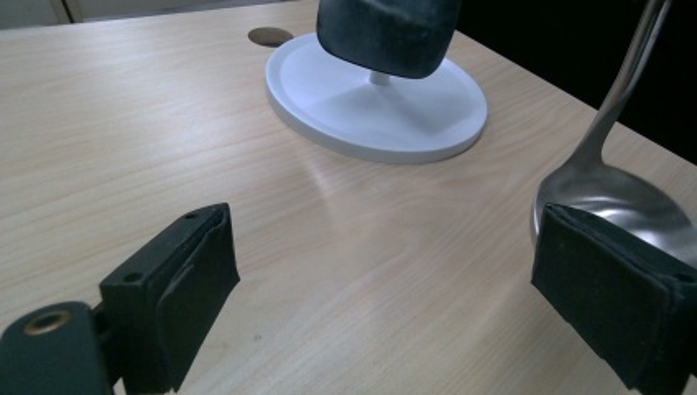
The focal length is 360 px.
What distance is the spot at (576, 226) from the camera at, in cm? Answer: 8.2 centimetres
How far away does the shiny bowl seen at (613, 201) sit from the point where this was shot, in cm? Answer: 25.6 centimetres
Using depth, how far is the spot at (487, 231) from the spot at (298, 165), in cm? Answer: 13.8 centimetres
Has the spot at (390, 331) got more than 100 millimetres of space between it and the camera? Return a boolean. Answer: True
